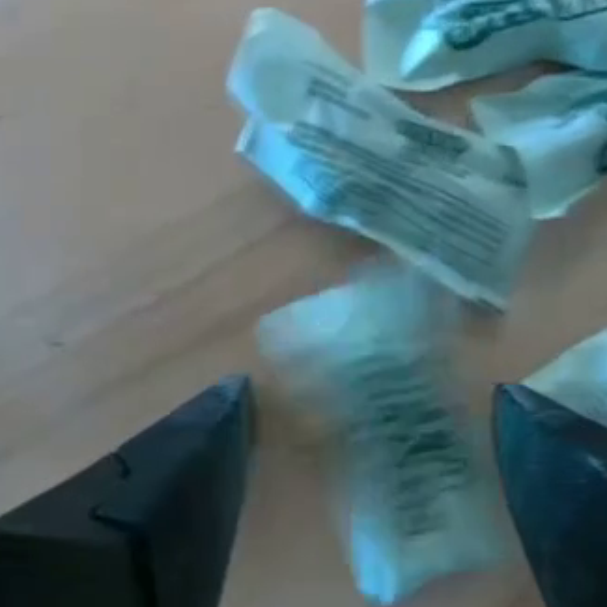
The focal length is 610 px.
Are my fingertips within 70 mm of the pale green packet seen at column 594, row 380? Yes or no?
yes

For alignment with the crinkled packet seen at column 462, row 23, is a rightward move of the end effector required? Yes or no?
yes

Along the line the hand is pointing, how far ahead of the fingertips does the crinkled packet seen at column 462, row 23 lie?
In the gripper's forward direction, the gap from the tips to the crinkled packet seen at column 462, row 23 measures 20 mm.

